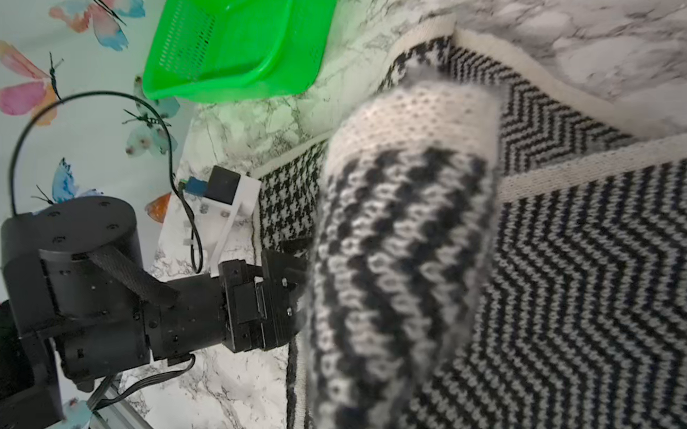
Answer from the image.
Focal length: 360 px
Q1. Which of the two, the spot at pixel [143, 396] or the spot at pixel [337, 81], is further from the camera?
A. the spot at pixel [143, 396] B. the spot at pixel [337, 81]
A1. A

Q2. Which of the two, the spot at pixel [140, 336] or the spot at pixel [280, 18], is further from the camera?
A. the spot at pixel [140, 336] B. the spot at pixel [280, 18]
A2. B

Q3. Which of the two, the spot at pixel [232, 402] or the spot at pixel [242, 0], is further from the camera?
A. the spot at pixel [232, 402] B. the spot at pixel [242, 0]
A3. B

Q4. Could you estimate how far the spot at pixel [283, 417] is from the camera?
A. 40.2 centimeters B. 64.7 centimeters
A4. A

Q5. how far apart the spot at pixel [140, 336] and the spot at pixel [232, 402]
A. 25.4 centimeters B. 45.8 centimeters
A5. A

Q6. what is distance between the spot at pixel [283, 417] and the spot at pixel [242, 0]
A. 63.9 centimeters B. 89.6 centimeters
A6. A

